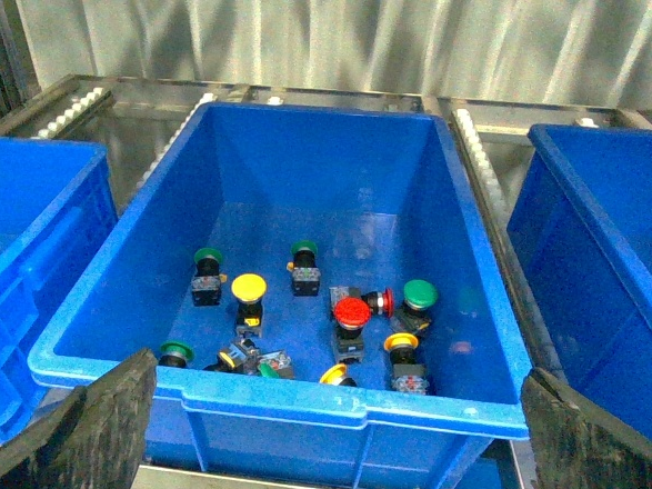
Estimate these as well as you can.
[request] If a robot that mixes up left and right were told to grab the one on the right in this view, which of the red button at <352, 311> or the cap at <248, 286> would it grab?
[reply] the cap
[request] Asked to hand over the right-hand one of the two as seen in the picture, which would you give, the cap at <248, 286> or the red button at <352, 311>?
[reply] the red button
